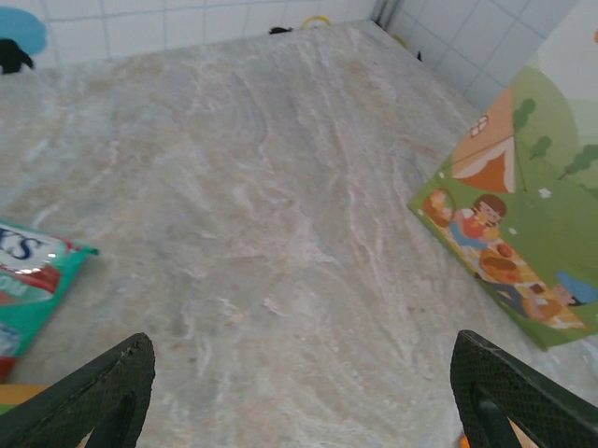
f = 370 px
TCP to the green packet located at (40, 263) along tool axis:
6.3 in
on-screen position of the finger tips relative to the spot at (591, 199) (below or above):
Below
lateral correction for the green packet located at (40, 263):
Left
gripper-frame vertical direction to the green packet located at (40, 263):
Down
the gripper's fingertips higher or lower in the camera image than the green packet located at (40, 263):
Lower
